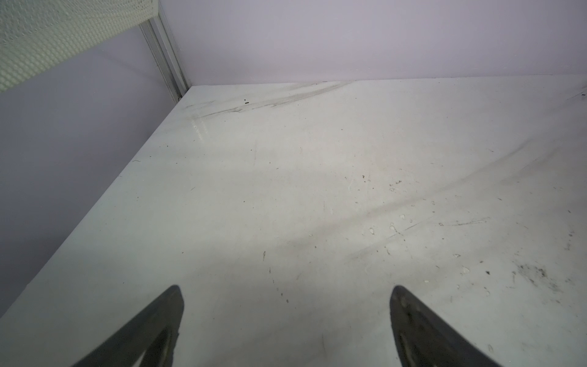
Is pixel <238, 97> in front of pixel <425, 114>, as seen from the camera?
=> No
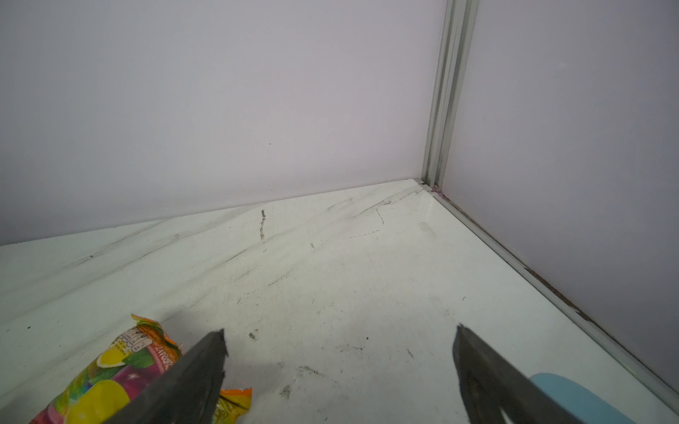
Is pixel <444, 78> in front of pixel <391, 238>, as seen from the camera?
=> No
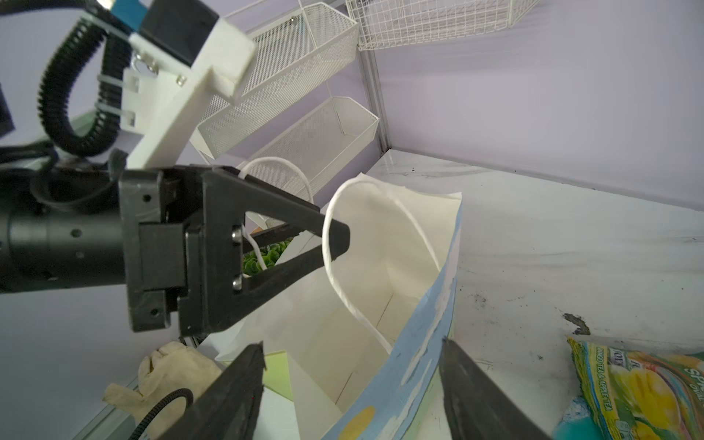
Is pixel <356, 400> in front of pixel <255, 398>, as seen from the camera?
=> No
